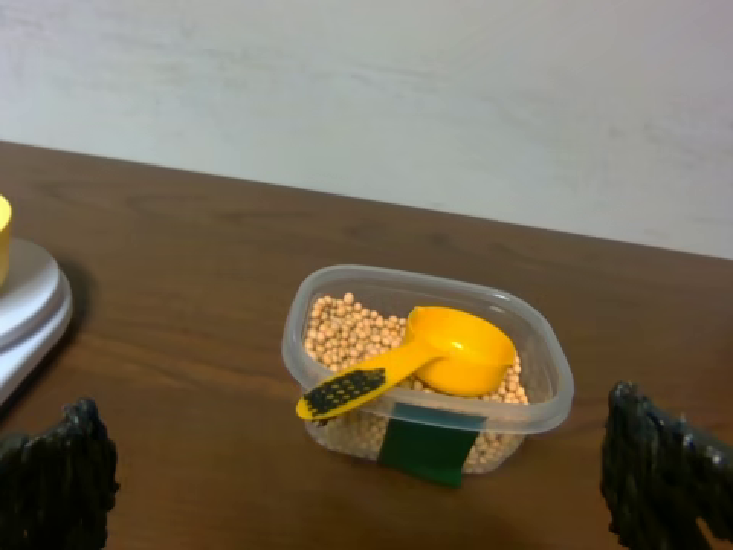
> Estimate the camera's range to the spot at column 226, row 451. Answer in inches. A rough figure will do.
11
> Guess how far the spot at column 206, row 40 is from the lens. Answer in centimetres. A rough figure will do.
53
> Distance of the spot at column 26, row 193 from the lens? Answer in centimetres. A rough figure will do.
49
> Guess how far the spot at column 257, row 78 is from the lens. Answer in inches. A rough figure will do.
22
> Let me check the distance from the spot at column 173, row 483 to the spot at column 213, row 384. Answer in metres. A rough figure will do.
0.07
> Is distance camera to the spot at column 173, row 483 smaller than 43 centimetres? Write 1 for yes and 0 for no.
1
